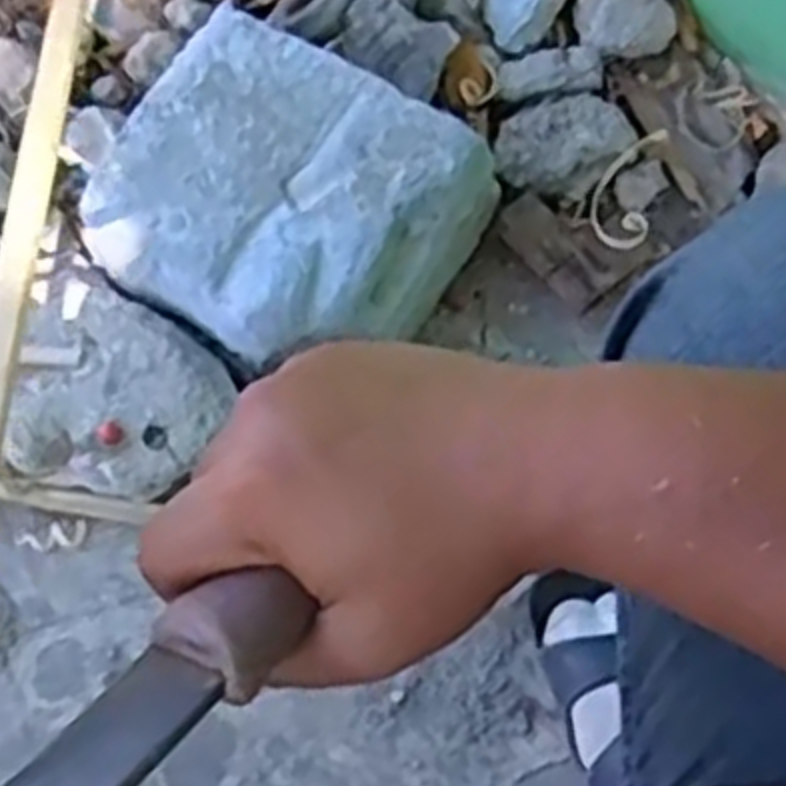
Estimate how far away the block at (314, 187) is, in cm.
86.3
